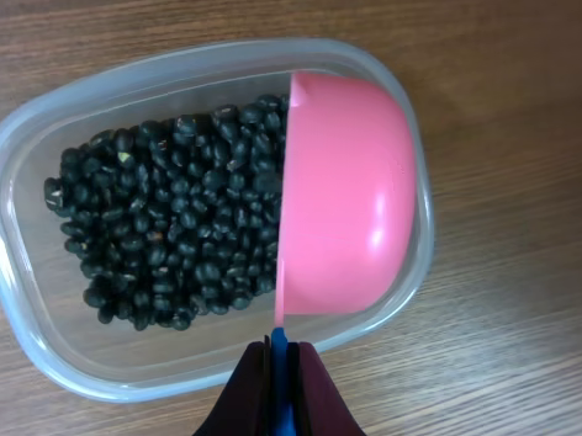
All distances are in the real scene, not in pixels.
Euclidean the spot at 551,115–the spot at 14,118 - 11.0 inches
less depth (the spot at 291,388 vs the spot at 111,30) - The spot at 291,388
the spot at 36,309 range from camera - 5.5 inches
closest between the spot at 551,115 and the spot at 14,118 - The spot at 14,118
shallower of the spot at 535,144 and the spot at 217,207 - The spot at 217,207
